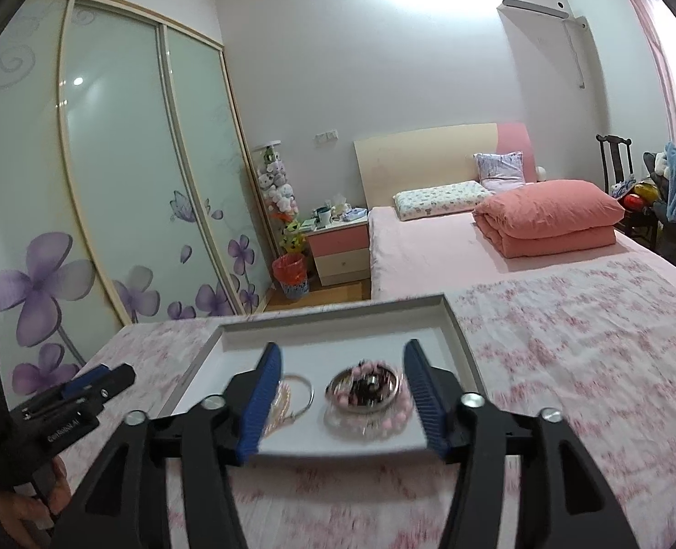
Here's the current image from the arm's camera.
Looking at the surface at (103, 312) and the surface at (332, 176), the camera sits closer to the surface at (103, 312).
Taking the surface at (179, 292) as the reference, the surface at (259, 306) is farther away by 0.8 m.
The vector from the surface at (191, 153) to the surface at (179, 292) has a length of 0.8 m.
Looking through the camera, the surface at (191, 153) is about 1.4 m away.
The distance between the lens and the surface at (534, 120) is 1.7 m.
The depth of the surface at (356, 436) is 0.2 m.
